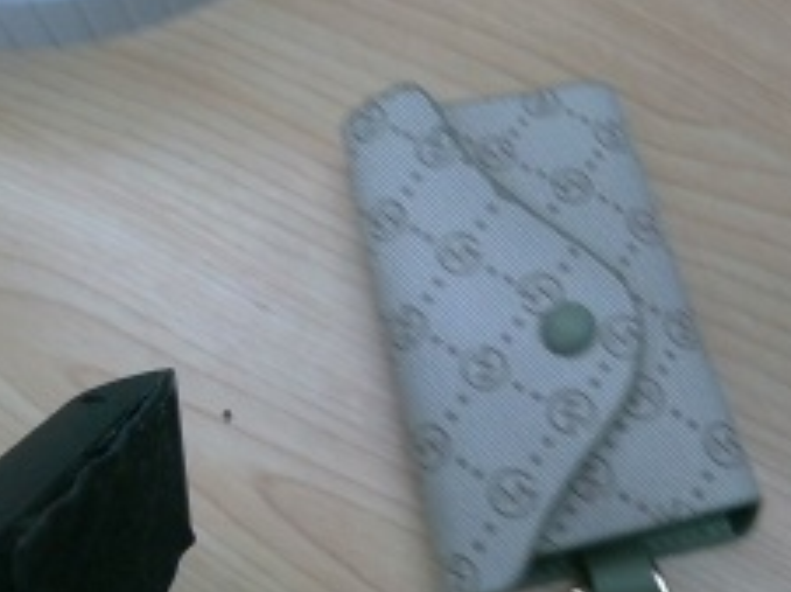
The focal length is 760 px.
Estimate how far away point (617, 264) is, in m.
0.16
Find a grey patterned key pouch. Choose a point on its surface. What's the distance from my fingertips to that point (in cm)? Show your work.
Where the fingertips would meet: pixel (496, 401), depth ≈ 11.2 cm
Grey patterned key pouch: pixel (575, 443), depth ≈ 13.9 cm
Ahead = object depth - fingertip depth = 13.9 - 11.2 = 2.7 cm
Right of the fingertips ≈ 1.7 cm
Down from the fingertips ≈ 0.9 cm
Distance = sqrt(ahead^2 + right^2 + down^2) = sqrt(2.7^2 + 1.7^2 + 0.9^2) = 3.3 cm
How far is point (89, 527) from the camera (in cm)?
7.1
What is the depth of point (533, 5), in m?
0.20
